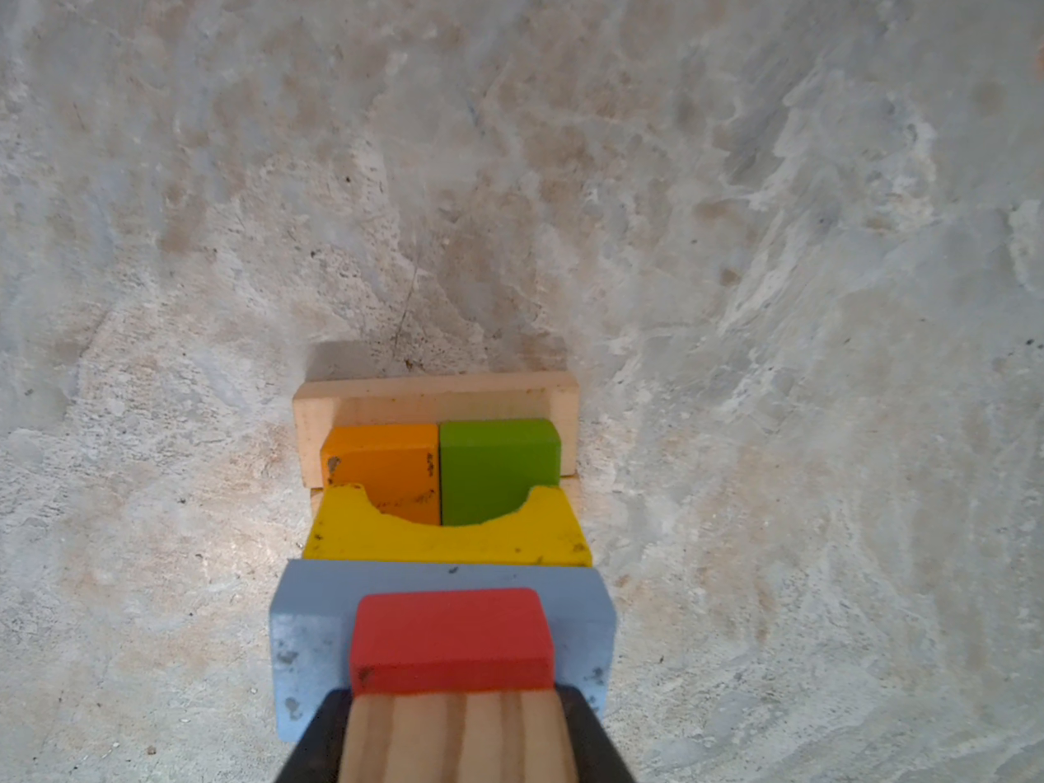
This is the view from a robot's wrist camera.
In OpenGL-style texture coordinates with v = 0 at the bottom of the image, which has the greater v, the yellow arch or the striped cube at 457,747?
the yellow arch
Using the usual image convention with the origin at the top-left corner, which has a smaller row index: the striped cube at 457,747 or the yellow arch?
the yellow arch
